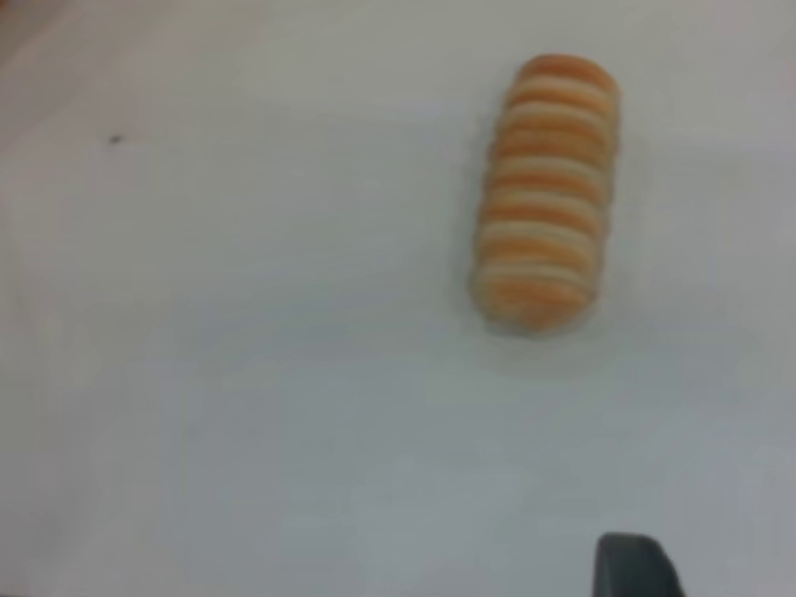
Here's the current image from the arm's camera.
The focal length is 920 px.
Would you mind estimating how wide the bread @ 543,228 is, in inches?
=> 2.4in
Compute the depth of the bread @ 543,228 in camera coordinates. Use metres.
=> 0.427m
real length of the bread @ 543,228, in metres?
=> 0.142m
